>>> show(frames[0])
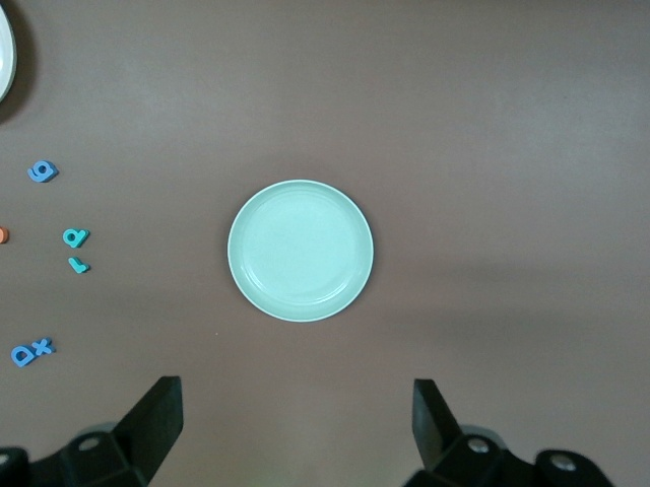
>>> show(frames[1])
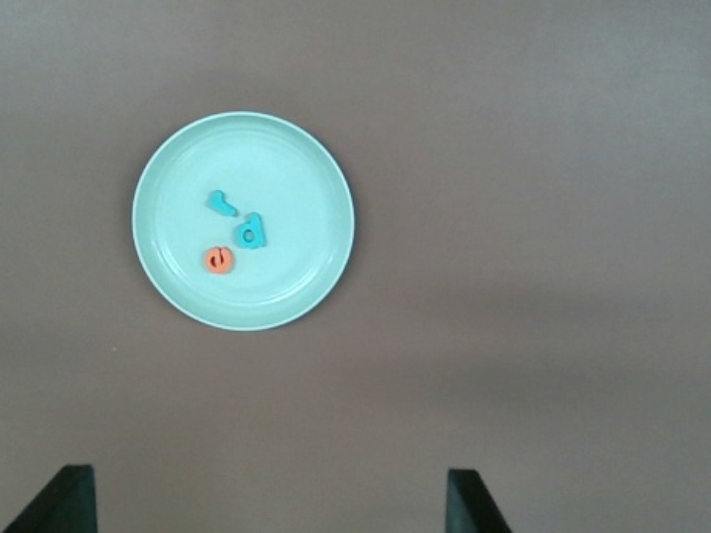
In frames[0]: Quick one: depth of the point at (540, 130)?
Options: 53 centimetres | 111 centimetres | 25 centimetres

53 centimetres

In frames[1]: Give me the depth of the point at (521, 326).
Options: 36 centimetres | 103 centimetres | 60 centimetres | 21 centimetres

60 centimetres

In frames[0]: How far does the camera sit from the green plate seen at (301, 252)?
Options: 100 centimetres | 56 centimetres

56 centimetres

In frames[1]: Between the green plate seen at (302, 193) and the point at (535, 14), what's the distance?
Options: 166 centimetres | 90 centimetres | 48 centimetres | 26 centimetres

26 centimetres

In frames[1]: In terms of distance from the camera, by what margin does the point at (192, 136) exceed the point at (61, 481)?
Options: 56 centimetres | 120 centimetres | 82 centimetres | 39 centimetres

39 centimetres

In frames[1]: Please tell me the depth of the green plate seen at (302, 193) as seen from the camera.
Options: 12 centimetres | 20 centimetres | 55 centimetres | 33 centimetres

55 centimetres

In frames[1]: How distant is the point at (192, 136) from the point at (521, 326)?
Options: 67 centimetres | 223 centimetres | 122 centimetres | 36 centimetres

36 centimetres

